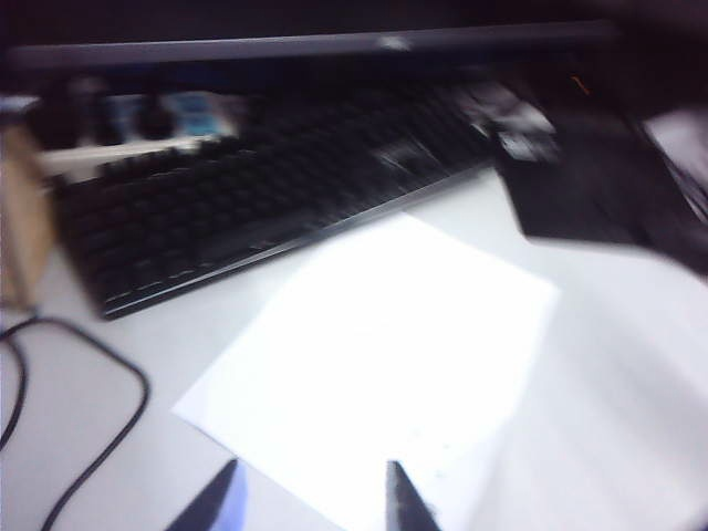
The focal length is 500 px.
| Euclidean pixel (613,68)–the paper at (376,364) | 58.9cm. |
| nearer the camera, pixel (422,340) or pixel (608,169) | Pixel (422,340). |
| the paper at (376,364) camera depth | 39.9cm. |
